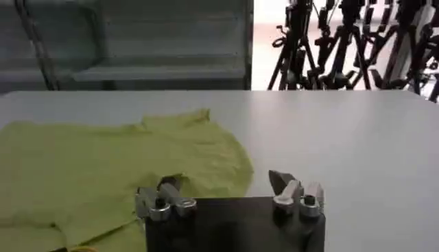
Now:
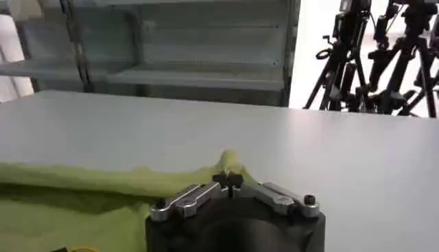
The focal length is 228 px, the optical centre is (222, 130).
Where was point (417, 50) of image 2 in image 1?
[353, 36]
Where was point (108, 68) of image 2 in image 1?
[72, 66]
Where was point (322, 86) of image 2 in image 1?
[279, 72]
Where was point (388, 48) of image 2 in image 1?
[330, 35]
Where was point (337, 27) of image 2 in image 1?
[287, 17]
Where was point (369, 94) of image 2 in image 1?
[319, 75]
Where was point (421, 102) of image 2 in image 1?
[360, 80]
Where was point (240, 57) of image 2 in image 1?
[204, 49]
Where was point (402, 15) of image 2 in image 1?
[339, 6]
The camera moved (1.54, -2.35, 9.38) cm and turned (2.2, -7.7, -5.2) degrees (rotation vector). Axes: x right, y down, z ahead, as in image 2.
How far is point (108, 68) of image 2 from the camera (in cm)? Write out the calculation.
In image 1: (72, 66)
Lens distortion: small
With the camera's turn undone = (72, 66) rotated by (-2.2, 7.7, 5.2) degrees = (119, 69)
Parallax in x = 119 - 108 = 11 px
Pixels from centre = 119 - 222 = -103 px
Depth = (focal length · move right - pixels from centre · move ahead) / parallax = (228 · 1.54 - (-103) · 9.38) / 11 = (351.12 - (-966.14)) / 11 = 1317.26 / 11 = 119.8 cm
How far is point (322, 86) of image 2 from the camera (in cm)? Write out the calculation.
In image 1: (279, 72)
Lens distortion: small
With the camera's turn undone = (279, 72) rotated by (-2.2, 7.7, 5.2) degrees = (317, 86)
Parallax in x = 317 - 322 = -5 px, too small to triangulate
Depth by eye ≈ 124.8 cm
